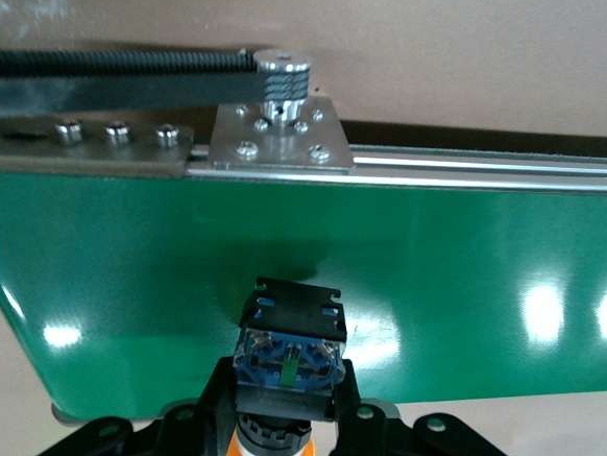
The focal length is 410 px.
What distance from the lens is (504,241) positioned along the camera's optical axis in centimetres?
15.9

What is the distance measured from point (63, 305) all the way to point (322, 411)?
107 millimetres

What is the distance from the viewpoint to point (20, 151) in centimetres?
12.1

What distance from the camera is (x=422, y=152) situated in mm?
153

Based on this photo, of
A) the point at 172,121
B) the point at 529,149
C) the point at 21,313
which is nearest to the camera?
the point at 21,313

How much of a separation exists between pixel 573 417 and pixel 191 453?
50.9cm

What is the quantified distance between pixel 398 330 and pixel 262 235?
0.085m

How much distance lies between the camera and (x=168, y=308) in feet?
0.537

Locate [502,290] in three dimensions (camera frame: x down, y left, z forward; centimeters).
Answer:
(2.8, -8.9, 17.8)

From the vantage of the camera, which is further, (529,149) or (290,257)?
(529,149)

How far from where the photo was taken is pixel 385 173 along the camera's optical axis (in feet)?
0.455

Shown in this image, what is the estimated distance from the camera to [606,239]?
16.5 centimetres

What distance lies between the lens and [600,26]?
17.9cm

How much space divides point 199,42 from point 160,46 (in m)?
0.016

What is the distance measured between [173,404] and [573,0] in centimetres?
26.3

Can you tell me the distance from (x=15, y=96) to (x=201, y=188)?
5.6cm

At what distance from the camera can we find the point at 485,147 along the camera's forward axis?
211 millimetres

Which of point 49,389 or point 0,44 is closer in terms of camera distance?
point 0,44

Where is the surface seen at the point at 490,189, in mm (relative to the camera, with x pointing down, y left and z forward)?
(-14, -67, 143)

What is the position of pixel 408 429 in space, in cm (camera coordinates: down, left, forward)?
(5.8, -3.0, 11.4)

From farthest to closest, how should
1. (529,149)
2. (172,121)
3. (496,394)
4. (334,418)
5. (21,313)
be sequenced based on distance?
(496,394)
(529,149)
(172,121)
(21,313)
(334,418)

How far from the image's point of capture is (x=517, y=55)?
0.601 feet

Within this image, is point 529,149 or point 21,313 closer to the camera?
point 21,313
